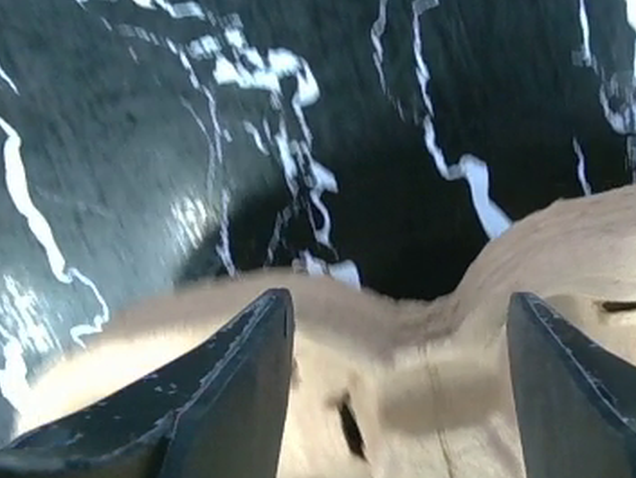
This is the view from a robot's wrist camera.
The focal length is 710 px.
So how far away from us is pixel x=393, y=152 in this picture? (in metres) 0.216 metres
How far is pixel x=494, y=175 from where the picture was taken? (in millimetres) 212 millimetres
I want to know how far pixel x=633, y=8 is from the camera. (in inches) 7.5 inches
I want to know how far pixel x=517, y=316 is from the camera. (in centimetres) 13.6 centimetres
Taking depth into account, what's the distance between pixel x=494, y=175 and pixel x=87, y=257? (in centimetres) 13.7 centimetres
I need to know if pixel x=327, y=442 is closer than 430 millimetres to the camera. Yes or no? yes
